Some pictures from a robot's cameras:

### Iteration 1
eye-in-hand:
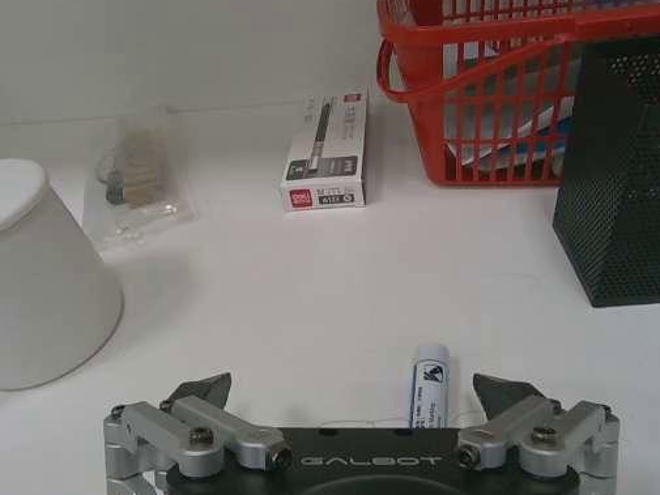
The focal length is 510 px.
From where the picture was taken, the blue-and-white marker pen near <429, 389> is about 220 millimetres away.
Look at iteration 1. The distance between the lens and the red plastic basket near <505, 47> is 275 millimetres.

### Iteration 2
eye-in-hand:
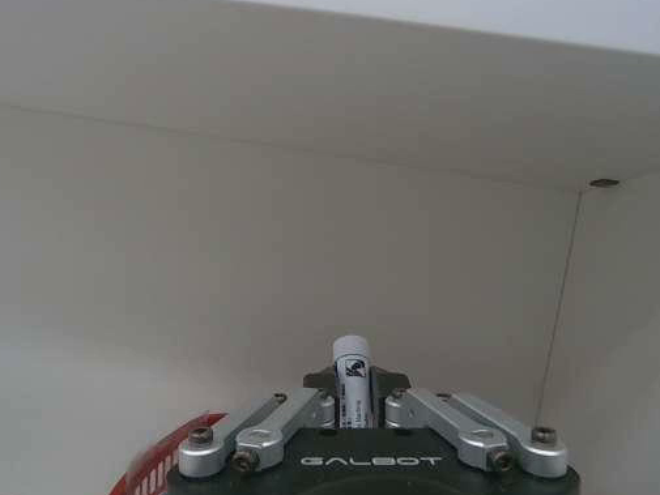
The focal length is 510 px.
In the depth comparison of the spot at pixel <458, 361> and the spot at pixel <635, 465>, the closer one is the spot at pixel <635, 465>.

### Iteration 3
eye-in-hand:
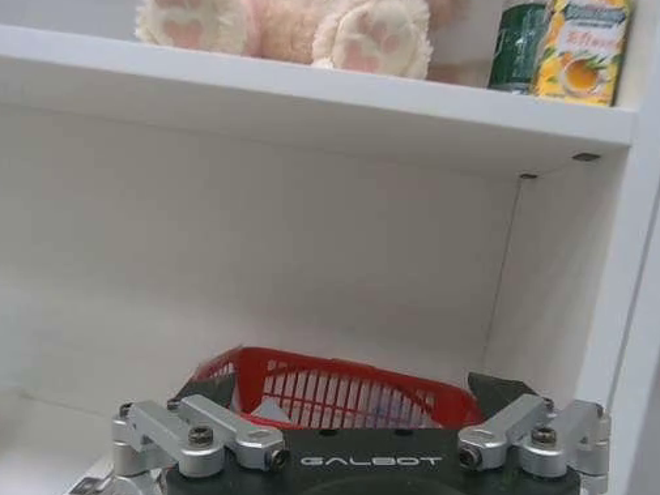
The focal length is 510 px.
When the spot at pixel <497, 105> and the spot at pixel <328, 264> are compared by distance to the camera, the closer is the spot at pixel <497, 105>.
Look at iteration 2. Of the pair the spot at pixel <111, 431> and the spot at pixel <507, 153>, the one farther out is the spot at pixel <111, 431>.

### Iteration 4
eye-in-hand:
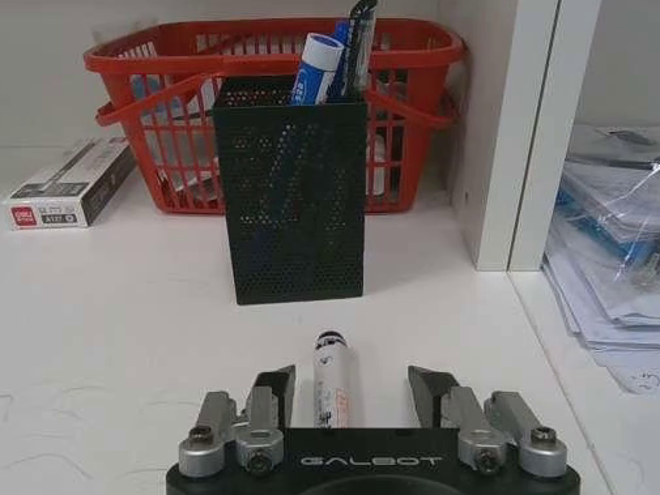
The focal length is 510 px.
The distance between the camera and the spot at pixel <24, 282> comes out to 309 millimetres.
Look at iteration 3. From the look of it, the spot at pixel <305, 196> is 527 millimetres from the camera.
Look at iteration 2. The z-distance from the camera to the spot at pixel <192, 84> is 263 millimetres.
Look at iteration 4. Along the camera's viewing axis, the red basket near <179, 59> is 307 millimetres out.
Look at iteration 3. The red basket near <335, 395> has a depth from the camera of 524 millimetres.
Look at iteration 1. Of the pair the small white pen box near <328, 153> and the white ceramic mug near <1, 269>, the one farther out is the small white pen box.
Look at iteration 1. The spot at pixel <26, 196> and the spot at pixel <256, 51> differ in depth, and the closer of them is the spot at pixel <26, 196>.
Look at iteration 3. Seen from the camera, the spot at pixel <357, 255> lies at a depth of 525 millimetres.
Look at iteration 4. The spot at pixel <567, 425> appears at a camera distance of 210 millimetres.
